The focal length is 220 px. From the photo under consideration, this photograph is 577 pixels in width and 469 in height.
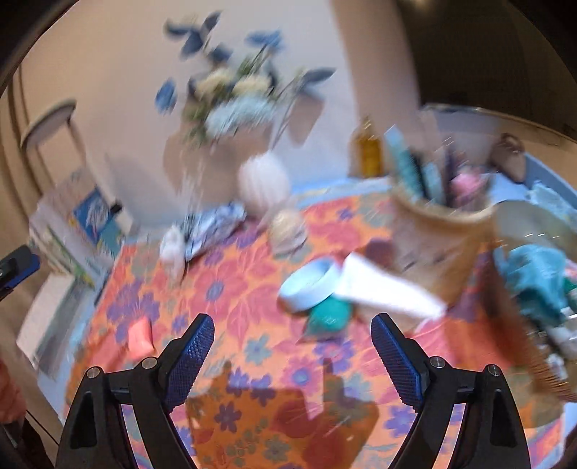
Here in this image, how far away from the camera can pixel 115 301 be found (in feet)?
1.16

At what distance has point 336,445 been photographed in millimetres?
132

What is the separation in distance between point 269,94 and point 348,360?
0.36 metres

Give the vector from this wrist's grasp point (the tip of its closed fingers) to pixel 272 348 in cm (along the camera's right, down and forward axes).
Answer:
(-2.1, 6.1, 9.0)

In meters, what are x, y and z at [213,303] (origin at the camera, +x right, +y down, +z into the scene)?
(-0.106, 0.065, 0.287)

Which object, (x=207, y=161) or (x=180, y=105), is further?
(x=207, y=161)

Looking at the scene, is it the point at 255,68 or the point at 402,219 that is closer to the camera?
the point at 402,219

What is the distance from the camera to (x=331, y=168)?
0.45 meters

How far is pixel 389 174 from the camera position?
1.370 ft

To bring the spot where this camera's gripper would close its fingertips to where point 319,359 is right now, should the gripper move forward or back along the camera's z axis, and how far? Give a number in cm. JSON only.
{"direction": "forward", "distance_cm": 6.8}

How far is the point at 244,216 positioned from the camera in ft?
1.19

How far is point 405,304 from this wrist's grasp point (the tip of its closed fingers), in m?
0.10

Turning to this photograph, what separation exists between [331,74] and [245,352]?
1.454 ft

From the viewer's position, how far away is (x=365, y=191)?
377mm

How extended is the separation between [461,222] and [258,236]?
11.83 inches

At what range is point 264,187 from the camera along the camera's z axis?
13.69 inches

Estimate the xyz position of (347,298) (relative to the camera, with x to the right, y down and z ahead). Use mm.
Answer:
(53, 40, 203)

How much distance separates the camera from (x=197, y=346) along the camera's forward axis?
89 mm

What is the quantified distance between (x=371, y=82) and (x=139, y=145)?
52.9 centimetres

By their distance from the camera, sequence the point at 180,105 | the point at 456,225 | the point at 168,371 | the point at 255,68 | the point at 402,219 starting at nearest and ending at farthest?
1. the point at 168,371
2. the point at 456,225
3. the point at 402,219
4. the point at 255,68
5. the point at 180,105

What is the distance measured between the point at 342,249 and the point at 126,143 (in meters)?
0.55

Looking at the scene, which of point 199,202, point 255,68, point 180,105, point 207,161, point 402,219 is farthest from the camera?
point 199,202

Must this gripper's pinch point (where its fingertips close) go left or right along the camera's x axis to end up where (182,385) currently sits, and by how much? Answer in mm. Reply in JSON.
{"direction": "left", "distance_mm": 43}

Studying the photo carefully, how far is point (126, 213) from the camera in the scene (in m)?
0.46

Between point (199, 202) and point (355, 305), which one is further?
point (199, 202)

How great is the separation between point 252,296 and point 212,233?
147 mm

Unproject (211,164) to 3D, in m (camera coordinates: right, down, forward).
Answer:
(-0.177, -0.203, 0.443)
